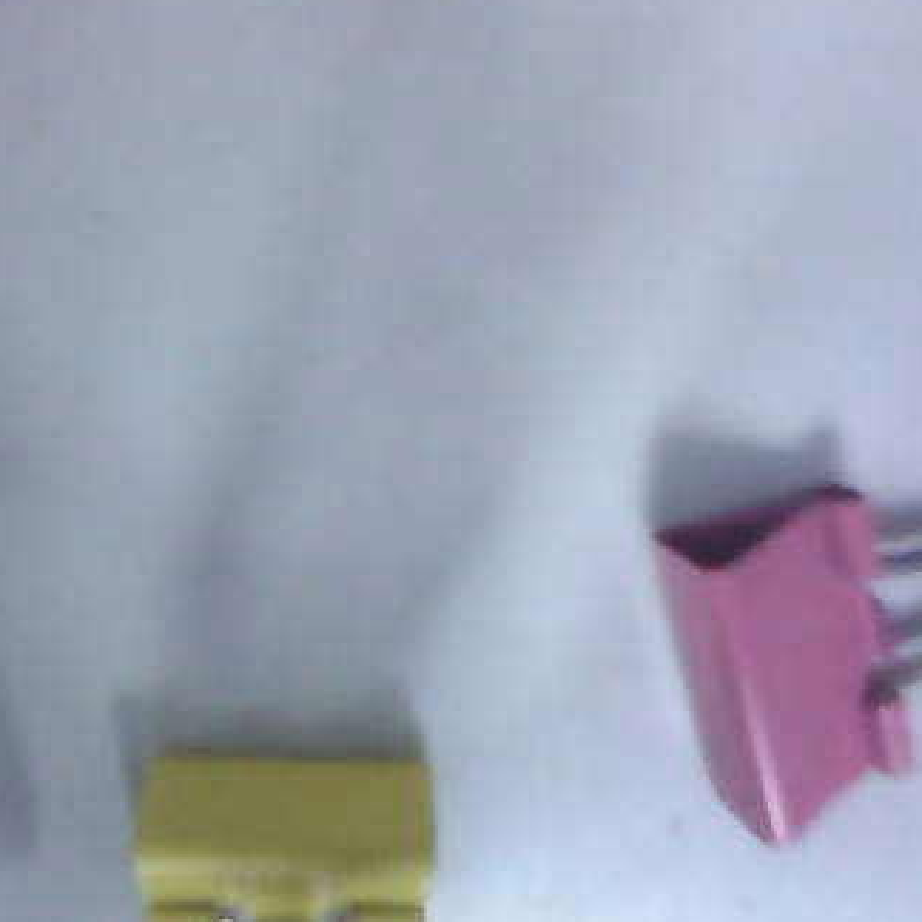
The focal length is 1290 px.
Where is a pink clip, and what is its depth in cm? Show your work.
Pixel: (778, 618)
Edge pixels: (758, 512), (828, 800)
Apparent size = √((828 − 758)² + (800 − 512)²) = 296 px
True size ≈ 2.5 cm
Distance from the camera = focal length × true size / apparent size = 1290 × 2.5 / 296 = 10.9 cm
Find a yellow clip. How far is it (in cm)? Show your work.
Pixel: (285, 843)
Edge pixels: (135, 846), (433, 846)
Apparent size = 433 − 135 = 298 px
True size ≈ 2.5 cm
Distance from the camera = focal length × true size / apparent size = 1290 × 2.5 / 298 = 10.8 cm
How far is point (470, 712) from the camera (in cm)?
11.9
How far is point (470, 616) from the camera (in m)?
0.12
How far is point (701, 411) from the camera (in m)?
0.11
